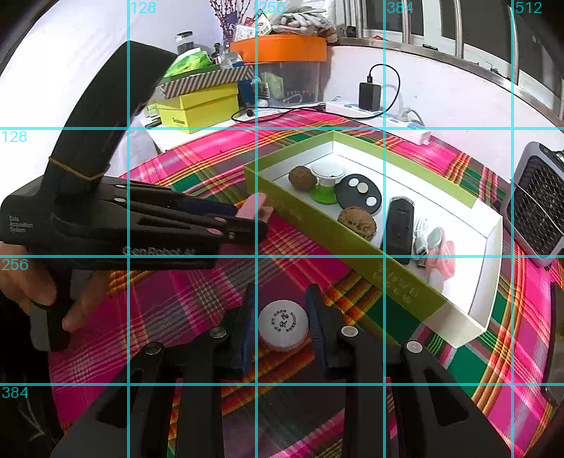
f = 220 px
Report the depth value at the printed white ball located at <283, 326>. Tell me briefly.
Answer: Estimated at 0.104 m.
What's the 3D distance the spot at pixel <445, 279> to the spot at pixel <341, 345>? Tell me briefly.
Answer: About 0.113 m.
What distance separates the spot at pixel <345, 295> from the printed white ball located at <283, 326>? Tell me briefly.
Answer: Around 0.059 m, point to point.
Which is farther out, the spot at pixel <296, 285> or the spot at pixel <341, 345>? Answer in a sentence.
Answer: The spot at pixel <296, 285> is further.
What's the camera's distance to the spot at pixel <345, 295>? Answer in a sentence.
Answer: It's roughly 0.143 m from the lens.
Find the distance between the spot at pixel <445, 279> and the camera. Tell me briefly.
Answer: Approximately 0.126 m.
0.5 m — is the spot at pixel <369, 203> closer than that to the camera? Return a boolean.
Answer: True
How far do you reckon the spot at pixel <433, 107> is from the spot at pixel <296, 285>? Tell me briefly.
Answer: Just about 0.511 m.
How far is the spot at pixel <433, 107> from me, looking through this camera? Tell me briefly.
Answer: About 0.339 m from the camera.
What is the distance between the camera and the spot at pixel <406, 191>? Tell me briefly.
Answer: About 0.217 m from the camera.
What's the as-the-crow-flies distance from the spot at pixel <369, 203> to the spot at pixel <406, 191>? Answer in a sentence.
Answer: They're about 0.073 m apart.
